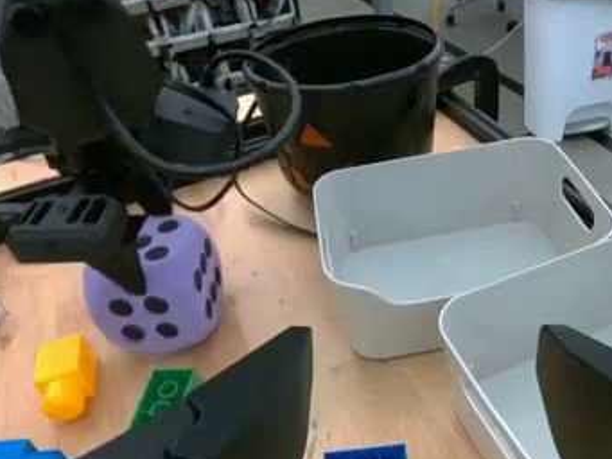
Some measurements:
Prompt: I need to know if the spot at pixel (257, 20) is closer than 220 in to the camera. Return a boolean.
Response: True

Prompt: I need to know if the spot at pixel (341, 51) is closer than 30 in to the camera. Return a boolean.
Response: True

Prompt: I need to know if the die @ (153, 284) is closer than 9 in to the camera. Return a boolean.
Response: False

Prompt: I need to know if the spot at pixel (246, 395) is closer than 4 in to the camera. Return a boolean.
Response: True

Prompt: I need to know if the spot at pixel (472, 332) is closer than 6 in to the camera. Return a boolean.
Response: False

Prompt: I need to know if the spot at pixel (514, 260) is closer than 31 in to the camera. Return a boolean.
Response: True

